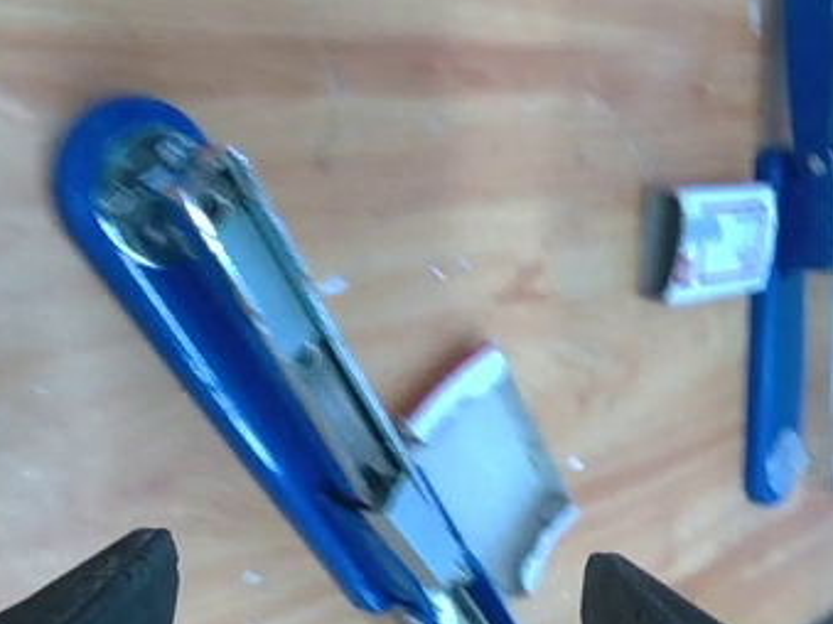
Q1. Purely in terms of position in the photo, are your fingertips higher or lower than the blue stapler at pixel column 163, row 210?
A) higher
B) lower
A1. B

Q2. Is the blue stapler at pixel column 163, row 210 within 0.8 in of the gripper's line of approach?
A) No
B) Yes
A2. A

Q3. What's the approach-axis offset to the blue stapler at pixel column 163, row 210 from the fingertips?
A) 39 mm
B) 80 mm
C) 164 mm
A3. B

